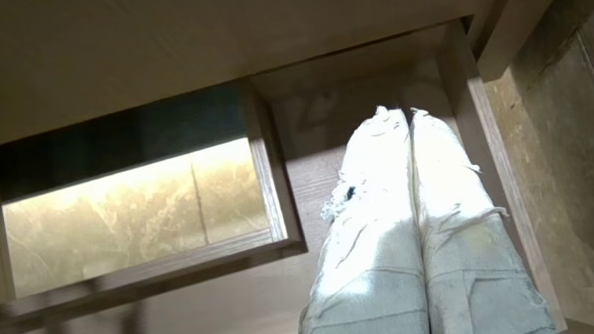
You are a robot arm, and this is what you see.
> I want the one farther from the camera, the point at <80, 162> or the point at <156, 90>.
the point at <80, 162>
> Tell me the distance from the viewpoint to the point at <185, 158>.
roughly 775 millimetres
> checking depth order, the point at <578, 29> or the point at <6, 167> nearer the camera?
the point at <578, 29>
> Find the distance between the point at <6, 167> and the point at <156, 90>.
roughly 394 millimetres
